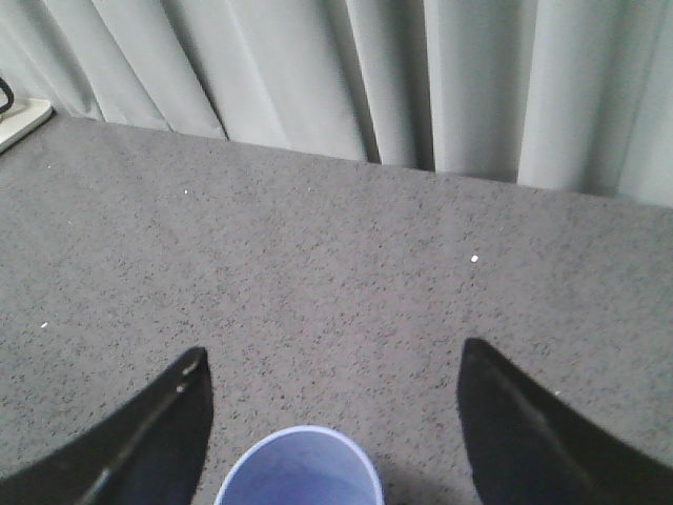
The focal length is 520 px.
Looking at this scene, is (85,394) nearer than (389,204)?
Yes

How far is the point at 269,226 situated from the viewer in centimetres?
52.7

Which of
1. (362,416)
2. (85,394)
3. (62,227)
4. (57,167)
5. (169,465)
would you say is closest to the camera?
(169,465)

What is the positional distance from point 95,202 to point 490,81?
46.4 cm

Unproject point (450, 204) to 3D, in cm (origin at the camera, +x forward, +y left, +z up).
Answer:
(49.5, -11.2, 3.4)

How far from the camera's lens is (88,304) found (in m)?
0.497

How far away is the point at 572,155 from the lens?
46.0 centimetres

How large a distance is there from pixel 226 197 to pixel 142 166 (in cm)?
15.4

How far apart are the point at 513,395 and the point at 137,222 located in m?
0.550

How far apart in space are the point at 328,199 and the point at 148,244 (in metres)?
0.195

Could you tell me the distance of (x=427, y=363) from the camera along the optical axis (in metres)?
0.381

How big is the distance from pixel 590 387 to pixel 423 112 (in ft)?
0.992

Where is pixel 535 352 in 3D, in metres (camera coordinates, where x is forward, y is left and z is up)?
(0.370, -0.144, -0.080)

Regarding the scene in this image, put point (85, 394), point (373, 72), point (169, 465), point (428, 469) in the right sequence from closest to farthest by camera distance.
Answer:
point (169, 465) < point (428, 469) < point (85, 394) < point (373, 72)

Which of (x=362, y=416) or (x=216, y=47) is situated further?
(x=216, y=47)

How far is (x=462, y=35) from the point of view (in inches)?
17.22

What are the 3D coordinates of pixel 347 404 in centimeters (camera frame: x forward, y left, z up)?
(37.1, -1.0, -11.7)

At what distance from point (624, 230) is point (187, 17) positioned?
0.474 meters

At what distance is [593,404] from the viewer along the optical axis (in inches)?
13.24

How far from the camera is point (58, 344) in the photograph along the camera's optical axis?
469mm

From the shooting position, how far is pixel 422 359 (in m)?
0.385

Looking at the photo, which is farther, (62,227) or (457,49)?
(62,227)

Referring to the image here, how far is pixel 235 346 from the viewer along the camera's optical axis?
0.427 m
